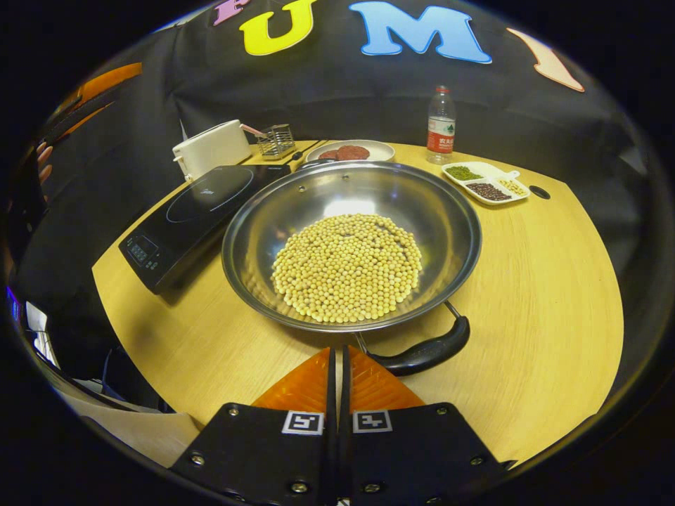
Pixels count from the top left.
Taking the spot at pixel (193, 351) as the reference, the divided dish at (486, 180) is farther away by 16.3 centimeters.
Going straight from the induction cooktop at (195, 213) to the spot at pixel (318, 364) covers 32.7 centimeters.
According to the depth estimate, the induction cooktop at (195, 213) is 30.9 centimeters from the camera.
